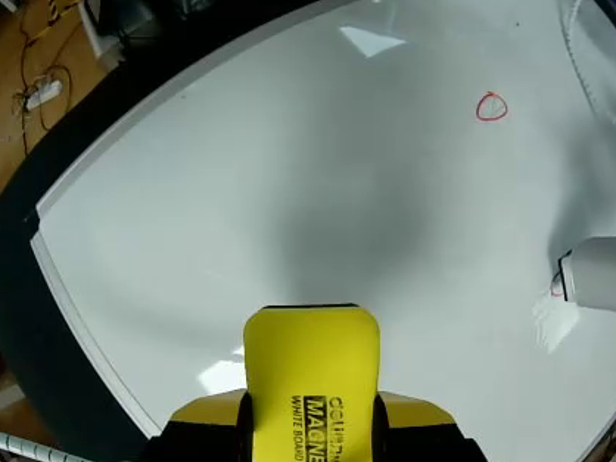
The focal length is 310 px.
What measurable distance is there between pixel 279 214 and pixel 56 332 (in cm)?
21.4

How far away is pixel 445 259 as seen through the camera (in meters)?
0.203

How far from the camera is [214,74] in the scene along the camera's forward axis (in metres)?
0.209

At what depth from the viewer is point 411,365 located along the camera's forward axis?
0.642 ft

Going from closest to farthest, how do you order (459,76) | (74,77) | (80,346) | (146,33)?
(80,346) → (459,76) → (146,33) → (74,77)

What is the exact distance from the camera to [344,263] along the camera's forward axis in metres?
0.200

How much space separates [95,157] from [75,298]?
0.370 ft

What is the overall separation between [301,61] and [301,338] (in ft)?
0.659

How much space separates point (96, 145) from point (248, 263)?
161 millimetres

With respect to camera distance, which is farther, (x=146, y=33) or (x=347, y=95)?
(x=146, y=33)

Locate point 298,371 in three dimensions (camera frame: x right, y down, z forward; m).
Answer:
(-0.003, 0.045, 0.094)

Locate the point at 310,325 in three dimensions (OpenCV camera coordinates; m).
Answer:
(0.001, 0.030, 0.097)

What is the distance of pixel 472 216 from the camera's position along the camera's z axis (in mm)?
206

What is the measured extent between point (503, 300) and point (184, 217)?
242 millimetres

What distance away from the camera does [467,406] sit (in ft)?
0.635

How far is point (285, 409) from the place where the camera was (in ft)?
0.300

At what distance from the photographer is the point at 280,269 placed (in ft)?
0.651

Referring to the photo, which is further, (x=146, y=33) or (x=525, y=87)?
(x=146, y=33)

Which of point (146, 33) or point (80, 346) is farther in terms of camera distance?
point (146, 33)

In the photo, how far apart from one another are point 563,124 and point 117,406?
47.9cm

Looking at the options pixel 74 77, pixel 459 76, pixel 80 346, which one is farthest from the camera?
pixel 74 77

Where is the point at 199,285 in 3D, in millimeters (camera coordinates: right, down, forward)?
(-72, 35, 196)

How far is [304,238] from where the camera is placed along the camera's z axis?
0.201 meters
